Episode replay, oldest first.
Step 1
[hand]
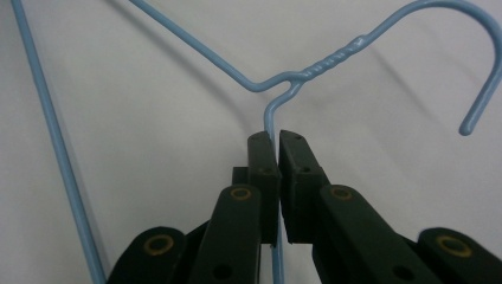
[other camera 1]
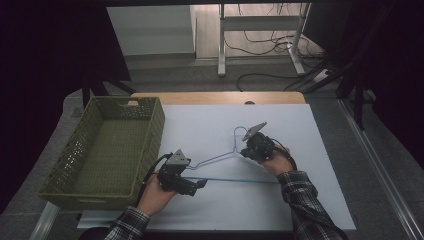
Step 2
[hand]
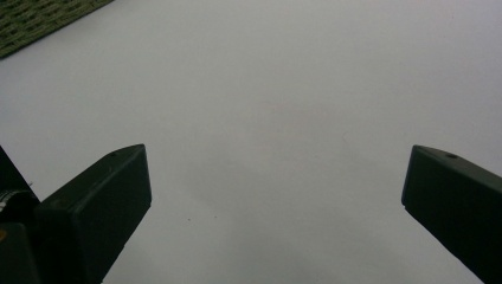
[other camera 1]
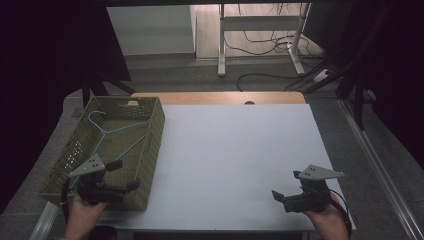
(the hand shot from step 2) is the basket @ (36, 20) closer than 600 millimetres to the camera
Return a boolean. true
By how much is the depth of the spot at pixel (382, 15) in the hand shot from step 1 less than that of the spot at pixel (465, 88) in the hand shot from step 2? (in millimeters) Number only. 72
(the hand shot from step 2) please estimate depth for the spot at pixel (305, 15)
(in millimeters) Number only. 315
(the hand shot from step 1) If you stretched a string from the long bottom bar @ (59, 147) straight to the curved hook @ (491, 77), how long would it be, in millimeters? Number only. 238
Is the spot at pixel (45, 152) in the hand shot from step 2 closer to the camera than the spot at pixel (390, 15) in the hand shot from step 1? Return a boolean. false
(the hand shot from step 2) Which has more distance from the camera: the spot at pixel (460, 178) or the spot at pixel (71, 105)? spot at pixel (71, 105)
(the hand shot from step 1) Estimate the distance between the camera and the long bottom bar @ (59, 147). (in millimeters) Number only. 129
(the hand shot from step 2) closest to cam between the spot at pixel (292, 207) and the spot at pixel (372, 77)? spot at pixel (292, 207)
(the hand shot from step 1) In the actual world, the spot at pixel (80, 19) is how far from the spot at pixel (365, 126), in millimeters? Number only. 173
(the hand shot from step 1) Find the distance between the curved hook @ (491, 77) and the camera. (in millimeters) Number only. 146
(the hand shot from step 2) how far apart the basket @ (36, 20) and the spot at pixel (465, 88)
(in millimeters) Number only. 489
